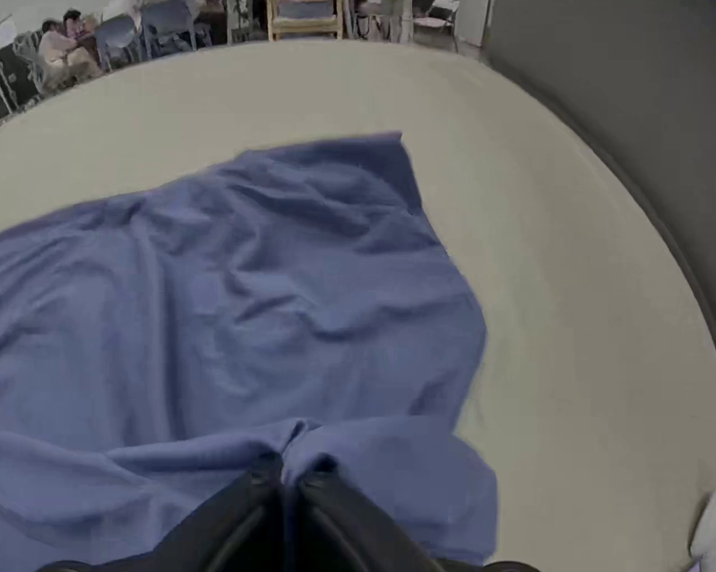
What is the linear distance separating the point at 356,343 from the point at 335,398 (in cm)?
3.0

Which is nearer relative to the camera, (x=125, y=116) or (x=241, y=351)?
(x=241, y=351)

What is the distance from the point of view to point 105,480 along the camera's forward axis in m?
0.095

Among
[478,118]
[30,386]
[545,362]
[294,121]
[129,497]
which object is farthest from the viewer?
[478,118]

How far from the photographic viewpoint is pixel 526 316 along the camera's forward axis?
21.9 cm

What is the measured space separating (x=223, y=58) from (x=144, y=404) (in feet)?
2.967

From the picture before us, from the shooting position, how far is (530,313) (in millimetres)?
221

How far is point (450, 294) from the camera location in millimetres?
181

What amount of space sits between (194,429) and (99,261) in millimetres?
141

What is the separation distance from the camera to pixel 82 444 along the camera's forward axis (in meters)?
0.103

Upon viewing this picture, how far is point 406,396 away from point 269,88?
1.738 feet

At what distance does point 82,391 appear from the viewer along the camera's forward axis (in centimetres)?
11.9

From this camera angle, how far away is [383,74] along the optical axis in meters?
0.552

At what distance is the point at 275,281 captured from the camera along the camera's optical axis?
0.166 m

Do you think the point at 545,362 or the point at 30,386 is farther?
the point at 545,362

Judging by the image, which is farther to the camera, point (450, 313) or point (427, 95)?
point (427, 95)

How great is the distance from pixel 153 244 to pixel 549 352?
0.279m

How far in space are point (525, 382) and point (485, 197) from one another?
19.0 cm

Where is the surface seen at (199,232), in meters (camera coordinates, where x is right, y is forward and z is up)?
(-0.096, 0.179, 0.036)

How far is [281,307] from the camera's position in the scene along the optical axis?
0.159m

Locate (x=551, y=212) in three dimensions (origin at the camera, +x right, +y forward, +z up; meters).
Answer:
(0.215, 0.311, 0.084)

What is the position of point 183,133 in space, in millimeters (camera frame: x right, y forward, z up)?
(-217, 350, 212)

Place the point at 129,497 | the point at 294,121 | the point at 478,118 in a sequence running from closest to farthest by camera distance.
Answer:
the point at 129,497 → the point at 294,121 → the point at 478,118
